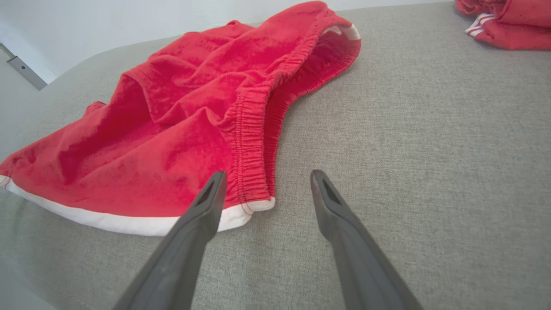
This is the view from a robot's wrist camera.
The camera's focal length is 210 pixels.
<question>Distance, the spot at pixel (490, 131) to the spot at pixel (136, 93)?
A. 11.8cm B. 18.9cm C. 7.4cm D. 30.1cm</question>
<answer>D</answer>
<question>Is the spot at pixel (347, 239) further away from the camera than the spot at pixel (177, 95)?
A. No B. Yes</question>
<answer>A</answer>
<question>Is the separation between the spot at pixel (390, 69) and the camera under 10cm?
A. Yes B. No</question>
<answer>B</answer>
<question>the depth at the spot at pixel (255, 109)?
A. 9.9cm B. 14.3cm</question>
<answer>B</answer>
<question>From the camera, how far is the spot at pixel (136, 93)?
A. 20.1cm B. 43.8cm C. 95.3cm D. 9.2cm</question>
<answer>A</answer>
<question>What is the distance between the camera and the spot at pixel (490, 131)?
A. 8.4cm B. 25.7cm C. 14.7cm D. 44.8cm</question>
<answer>C</answer>
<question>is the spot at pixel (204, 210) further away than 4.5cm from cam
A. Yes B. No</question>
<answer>A</answer>
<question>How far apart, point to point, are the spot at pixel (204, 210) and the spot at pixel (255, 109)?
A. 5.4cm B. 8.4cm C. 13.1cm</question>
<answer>B</answer>
